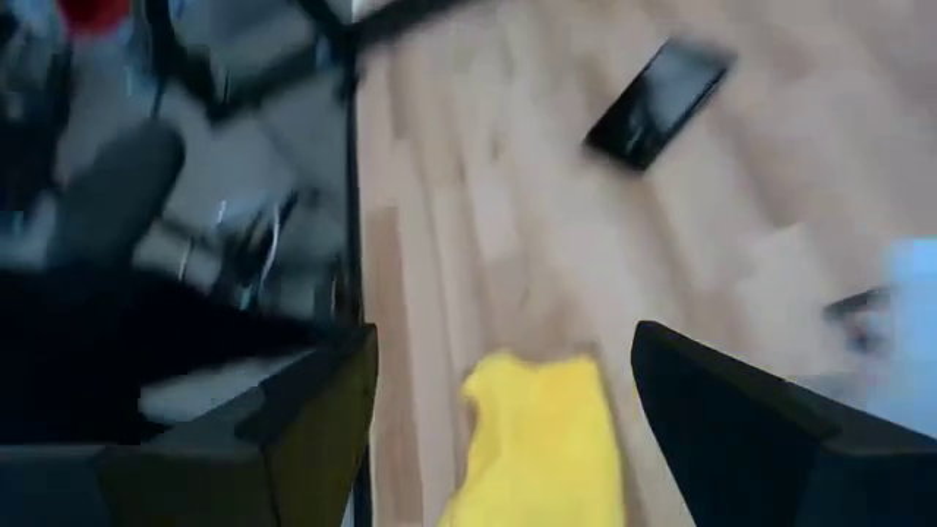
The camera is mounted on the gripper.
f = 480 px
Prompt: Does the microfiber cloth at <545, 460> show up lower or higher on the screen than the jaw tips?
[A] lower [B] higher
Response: [A]

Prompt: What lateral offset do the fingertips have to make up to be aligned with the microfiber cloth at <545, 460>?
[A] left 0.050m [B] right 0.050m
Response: [B]

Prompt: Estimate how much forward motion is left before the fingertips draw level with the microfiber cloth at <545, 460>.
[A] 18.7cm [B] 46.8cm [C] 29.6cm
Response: [A]

